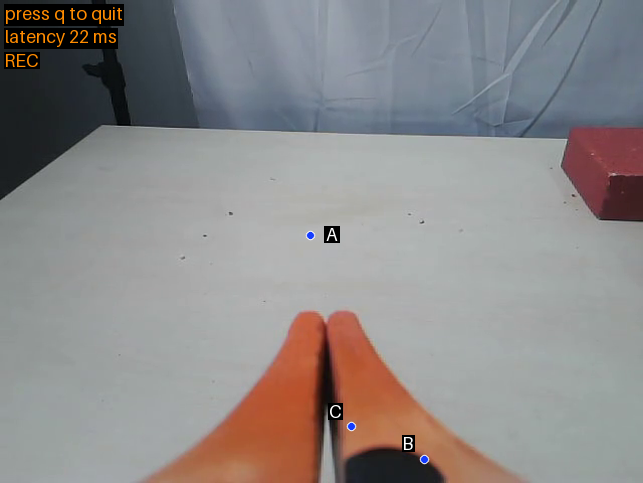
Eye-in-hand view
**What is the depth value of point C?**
I'd estimate 0.071 metres.

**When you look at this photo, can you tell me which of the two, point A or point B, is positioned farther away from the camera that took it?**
I'd go with point A.

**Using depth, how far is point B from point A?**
Roughly 0.415 metres in a straight line.

